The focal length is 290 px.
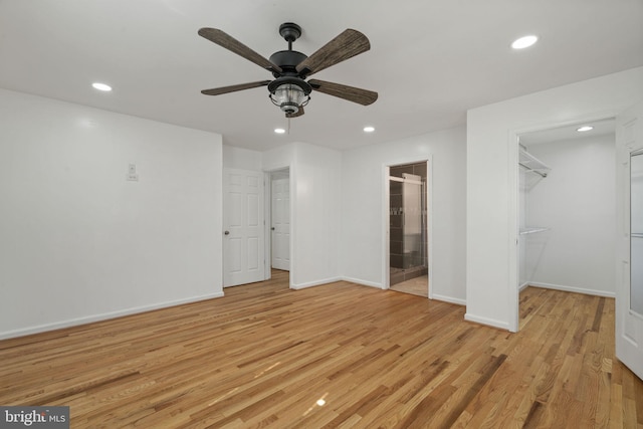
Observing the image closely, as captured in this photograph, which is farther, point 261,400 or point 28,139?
point 28,139

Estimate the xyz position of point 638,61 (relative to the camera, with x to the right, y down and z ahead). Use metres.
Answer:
(2.72, -1.31, 2.45)

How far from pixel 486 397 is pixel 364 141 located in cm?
409

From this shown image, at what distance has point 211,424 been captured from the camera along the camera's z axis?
1754 millimetres

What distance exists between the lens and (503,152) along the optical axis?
3.27 meters

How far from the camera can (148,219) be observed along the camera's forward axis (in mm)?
3959

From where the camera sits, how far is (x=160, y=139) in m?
4.07

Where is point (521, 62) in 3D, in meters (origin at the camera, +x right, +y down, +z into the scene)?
(1.74, -1.32, 2.47)

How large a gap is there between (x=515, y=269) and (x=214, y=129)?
4454 mm

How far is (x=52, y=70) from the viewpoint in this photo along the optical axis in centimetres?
265

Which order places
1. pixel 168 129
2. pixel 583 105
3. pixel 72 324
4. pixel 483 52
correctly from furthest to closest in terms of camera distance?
pixel 168 129 → pixel 72 324 → pixel 583 105 → pixel 483 52

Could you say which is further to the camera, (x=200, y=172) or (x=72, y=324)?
(x=200, y=172)

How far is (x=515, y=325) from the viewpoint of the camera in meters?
3.17

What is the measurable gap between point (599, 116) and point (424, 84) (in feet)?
5.38

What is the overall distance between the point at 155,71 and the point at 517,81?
11.4ft

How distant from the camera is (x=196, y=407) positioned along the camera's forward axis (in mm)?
1924

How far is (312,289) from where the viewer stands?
5.09 metres

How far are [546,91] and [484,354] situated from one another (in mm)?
2747

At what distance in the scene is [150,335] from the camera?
3135 millimetres

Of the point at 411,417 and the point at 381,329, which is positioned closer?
the point at 411,417

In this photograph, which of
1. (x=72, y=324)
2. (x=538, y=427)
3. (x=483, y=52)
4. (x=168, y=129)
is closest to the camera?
(x=538, y=427)

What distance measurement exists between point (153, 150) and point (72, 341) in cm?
247

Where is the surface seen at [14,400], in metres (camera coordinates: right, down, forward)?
(-2.16, 1.31, 2.01)
